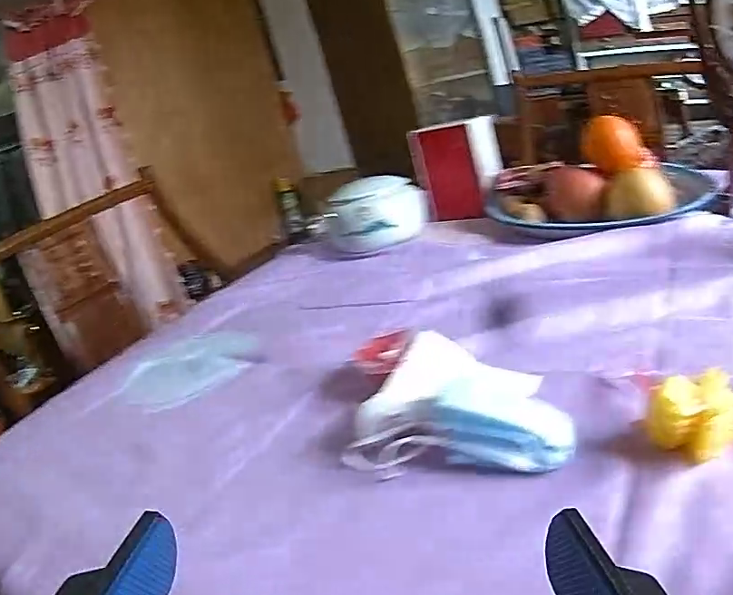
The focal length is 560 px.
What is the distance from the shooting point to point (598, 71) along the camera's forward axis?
4.004 feet

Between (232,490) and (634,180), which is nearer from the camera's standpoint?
(232,490)

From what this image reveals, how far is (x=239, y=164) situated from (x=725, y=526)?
2.609 m

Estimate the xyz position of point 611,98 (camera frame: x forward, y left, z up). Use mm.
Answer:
(1238, -603, 512)

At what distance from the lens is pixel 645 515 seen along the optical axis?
0.722ft

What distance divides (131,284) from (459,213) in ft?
5.329

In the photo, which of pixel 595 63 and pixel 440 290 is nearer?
pixel 440 290

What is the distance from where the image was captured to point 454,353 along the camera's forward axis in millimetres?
372

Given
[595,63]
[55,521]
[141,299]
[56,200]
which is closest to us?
[55,521]

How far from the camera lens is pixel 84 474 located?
15.09 inches

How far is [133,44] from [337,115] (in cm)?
111.2

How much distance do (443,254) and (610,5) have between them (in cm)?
510.7

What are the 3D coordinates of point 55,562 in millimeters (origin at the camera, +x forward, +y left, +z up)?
(276, 193, -157)

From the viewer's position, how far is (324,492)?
302mm

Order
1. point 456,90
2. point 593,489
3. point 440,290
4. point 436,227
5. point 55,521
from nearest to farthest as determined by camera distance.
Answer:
point 593,489 < point 55,521 < point 440,290 < point 436,227 < point 456,90

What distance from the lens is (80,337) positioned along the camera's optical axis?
3.366 ft

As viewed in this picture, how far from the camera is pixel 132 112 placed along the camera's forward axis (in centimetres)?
206.5

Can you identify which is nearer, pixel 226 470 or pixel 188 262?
pixel 226 470

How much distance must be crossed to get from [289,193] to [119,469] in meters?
2.454

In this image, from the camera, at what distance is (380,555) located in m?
0.246

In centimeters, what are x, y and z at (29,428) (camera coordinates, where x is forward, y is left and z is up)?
(49.7, 35.4, -12.7)

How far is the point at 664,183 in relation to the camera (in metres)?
0.571

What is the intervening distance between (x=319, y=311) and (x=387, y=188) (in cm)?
23.9
